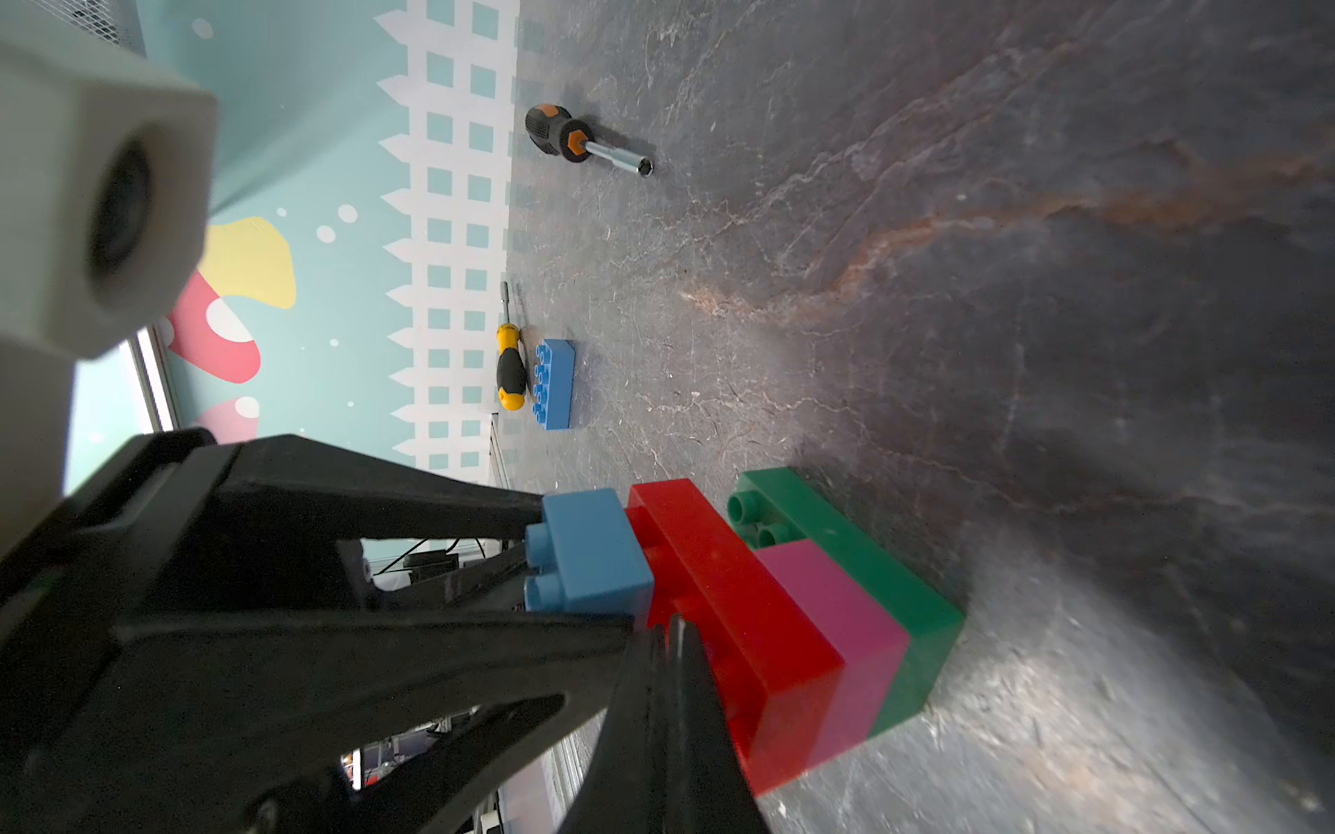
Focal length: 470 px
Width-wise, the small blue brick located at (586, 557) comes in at 0.030 metres.
